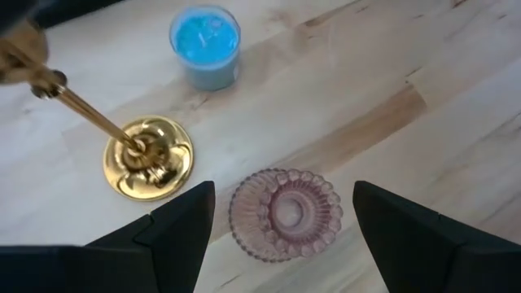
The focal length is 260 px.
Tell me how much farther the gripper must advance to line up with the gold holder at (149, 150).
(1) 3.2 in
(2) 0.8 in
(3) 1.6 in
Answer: (1)
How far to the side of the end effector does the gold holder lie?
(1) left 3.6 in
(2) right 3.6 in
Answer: (1)
